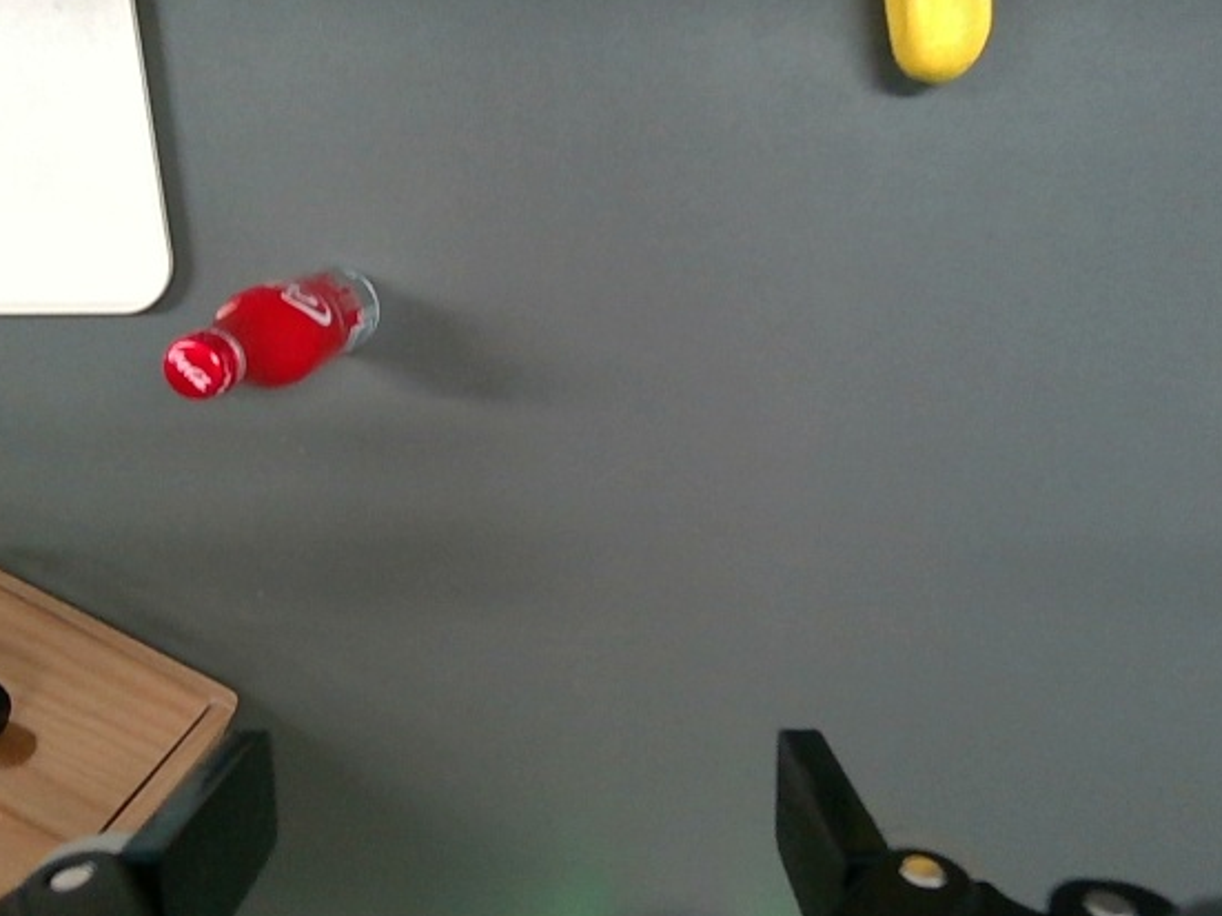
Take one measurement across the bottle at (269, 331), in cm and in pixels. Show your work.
Actual span ≈ 4.9 cm
Opposite edges: (259, 287), (282, 384)
Span in the image = √((282 - 259)² + (384 - 287)²) = 100 px
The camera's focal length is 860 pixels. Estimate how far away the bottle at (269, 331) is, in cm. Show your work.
Distance = focal length · actual span / span in the image = 860 · 4.9 / 100 = 42.1 cm
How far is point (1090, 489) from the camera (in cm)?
53.4
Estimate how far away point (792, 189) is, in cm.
49.0
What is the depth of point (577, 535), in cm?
56.2
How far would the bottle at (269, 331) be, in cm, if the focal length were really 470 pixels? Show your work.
Distance = focal length · actual span / span in the image = 470 · 4.9 / 100 = 23.0 cm
